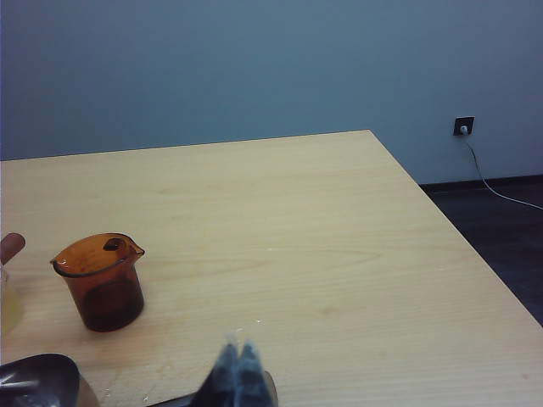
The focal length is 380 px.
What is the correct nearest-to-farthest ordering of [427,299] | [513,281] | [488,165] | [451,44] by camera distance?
[427,299], [513,281], [451,44], [488,165]

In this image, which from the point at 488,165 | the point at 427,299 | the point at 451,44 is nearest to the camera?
the point at 427,299

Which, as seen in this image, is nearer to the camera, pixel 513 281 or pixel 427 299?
pixel 427 299

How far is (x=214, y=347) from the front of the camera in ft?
0.965

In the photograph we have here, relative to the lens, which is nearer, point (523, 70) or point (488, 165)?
point (523, 70)

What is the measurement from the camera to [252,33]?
64.00 inches

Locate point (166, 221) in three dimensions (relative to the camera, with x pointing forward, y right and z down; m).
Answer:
(0.470, -0.133, 0.024)

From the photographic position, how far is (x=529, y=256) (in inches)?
62.59

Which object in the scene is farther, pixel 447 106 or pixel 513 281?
pixel 447 106

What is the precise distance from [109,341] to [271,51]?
1565 mm

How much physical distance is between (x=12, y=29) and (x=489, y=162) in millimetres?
2284

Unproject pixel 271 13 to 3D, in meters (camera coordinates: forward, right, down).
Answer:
(1.601, -0.018, -0.778)

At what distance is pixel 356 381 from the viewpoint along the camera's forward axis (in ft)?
0.855

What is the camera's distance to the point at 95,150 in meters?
1.791

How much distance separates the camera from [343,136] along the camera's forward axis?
0.698 meters

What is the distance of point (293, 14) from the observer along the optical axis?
161.3 cm

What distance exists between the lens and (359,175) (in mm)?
547

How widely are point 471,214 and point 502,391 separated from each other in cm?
184.5

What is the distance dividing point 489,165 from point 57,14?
2.129m

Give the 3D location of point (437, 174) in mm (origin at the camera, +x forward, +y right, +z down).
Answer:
(2054, 854, -149)

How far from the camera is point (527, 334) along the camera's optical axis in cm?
28.6

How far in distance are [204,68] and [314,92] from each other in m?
0.501

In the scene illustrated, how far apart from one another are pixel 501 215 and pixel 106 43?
1.939m
